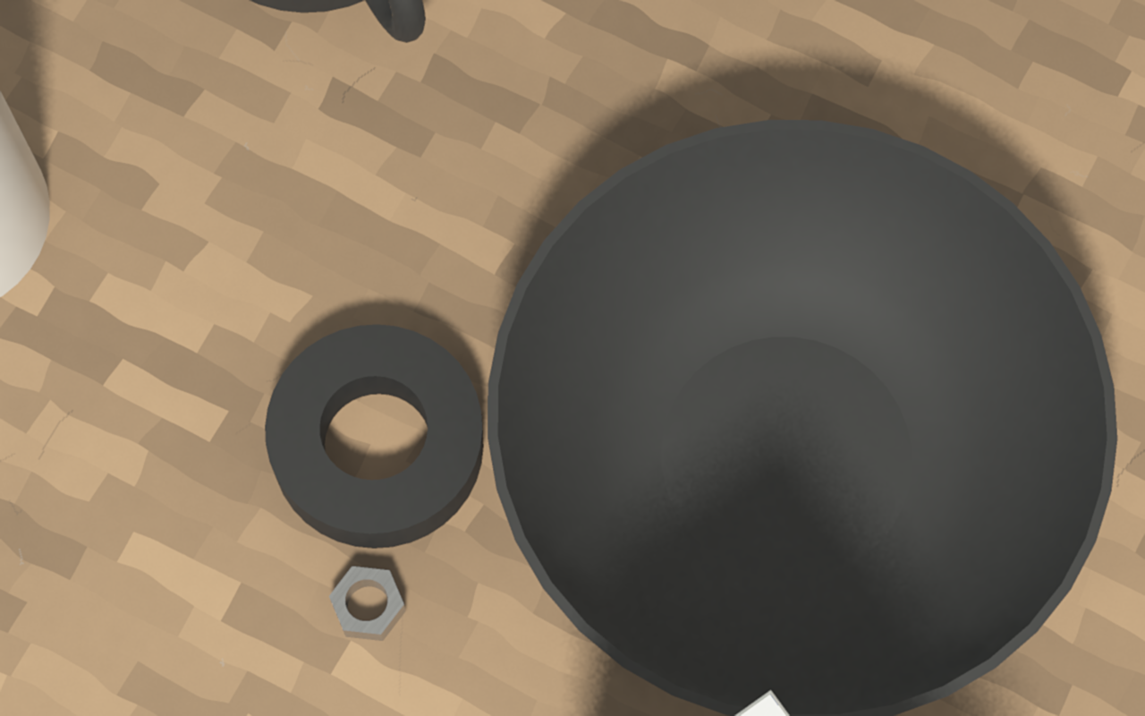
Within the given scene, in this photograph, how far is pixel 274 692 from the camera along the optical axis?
0.75m

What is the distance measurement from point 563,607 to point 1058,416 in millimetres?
158

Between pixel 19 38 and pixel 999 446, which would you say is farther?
pixel 19 38

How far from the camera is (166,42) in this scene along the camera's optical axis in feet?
2.66

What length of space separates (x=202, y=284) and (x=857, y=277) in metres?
0.20

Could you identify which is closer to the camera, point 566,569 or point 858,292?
point 566,569

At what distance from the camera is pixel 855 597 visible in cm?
75.2

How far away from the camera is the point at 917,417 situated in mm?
770

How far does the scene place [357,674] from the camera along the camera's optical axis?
75.0 cm

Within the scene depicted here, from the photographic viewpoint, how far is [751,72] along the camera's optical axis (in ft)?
2.65

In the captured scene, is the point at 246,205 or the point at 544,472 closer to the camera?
the point at 544,472

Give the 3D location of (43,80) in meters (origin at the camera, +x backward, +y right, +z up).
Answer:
(-0.806, -0.168, 0.088)

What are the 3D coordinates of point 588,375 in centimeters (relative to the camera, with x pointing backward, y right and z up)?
(-76.0, 0.5, -0.5)

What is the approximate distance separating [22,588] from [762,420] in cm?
22.7

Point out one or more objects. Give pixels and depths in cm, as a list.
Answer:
- nut (359,582): 74.9 cm
- bowl (801,421): 77.0 cm

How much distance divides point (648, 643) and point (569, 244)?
0.12 meters

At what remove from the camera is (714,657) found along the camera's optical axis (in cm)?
72.8

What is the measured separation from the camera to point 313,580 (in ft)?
2.49
